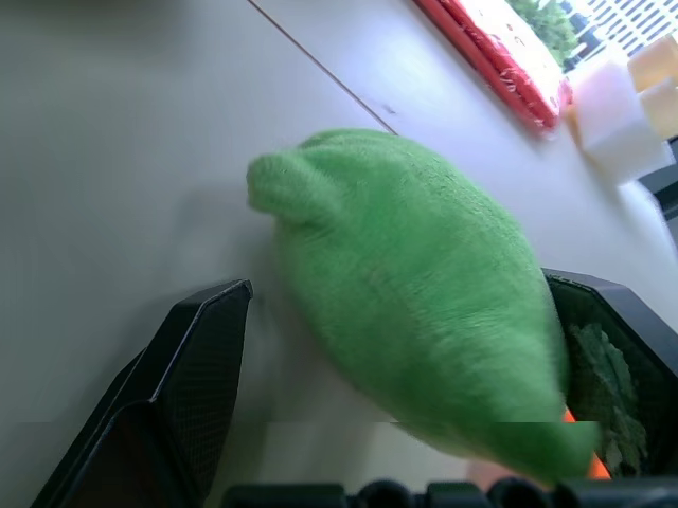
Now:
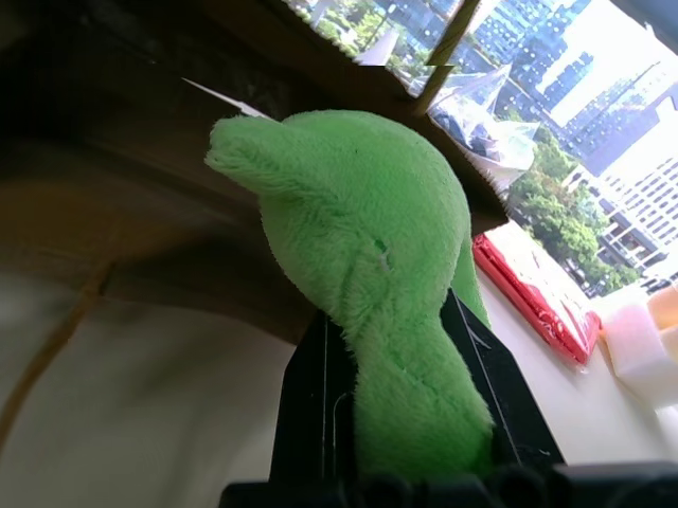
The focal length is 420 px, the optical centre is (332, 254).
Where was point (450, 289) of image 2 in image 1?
on the gripper
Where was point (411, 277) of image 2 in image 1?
moved
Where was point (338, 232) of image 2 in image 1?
moved
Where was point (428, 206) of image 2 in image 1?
moved
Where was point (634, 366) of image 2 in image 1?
[604, 136]
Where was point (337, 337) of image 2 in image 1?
on the gripper
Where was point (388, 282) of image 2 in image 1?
moved
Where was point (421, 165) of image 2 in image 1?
moved
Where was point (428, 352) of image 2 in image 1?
moved
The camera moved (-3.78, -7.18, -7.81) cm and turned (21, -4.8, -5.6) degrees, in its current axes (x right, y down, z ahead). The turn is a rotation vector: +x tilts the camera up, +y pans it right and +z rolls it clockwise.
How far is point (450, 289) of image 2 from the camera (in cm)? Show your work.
Same point in image 1: it moves with the camera, so can't triangulate
Depth ≈ 8.7 cm
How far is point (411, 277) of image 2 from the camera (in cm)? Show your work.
Same point in image 1: it moved, so can't triangulate
Depth ≈ 6.7 cm
